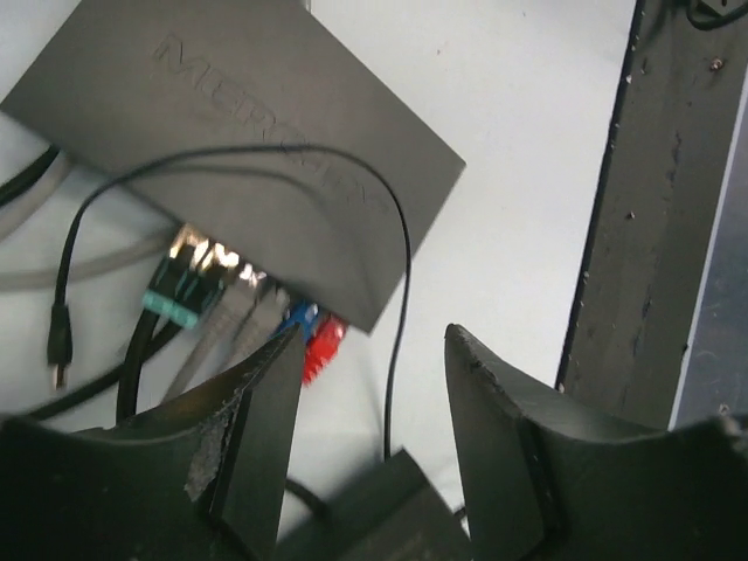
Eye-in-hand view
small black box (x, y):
(380, 514)
